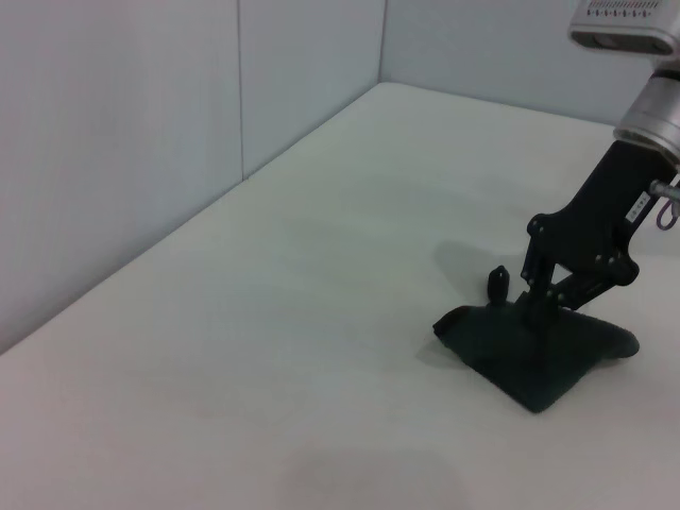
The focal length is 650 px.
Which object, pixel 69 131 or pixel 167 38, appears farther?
pixel 167 38

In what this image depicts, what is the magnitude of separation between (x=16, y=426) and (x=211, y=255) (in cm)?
21.9

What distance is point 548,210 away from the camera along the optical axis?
0.685 m

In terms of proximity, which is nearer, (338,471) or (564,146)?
(338,471)

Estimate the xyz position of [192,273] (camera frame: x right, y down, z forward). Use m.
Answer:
(-0.120, 0.014, 0.553)

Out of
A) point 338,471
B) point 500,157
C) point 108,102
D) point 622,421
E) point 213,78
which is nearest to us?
point 338,471

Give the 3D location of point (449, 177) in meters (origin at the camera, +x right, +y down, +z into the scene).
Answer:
(0.132, -0.091, 0.735)

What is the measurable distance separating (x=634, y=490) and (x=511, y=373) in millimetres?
105

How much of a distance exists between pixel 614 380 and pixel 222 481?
28.9 cm

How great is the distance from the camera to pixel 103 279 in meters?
0.546

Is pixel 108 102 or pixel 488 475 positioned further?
pixel 108 102

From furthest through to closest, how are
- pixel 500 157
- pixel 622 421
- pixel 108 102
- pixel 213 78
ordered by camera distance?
1. pixel 500 157
2. pixel 213 78
3. pixel 108 102
4. pixel 622 421

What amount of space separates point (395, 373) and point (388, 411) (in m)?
0.038

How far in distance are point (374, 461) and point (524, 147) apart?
0.539 metres

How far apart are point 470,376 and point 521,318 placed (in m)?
0.064

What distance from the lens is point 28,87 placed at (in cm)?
42.2

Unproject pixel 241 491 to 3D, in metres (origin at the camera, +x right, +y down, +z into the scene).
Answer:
(-0.053, 0.136, 0.380)

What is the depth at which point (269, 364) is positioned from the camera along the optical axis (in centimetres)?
46.7

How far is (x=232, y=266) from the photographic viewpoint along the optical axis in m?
0.566

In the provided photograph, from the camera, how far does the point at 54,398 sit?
42.9 centimetres

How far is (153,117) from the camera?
0.539 metres

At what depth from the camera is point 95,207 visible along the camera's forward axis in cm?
51.0

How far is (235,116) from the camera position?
0.649 metres
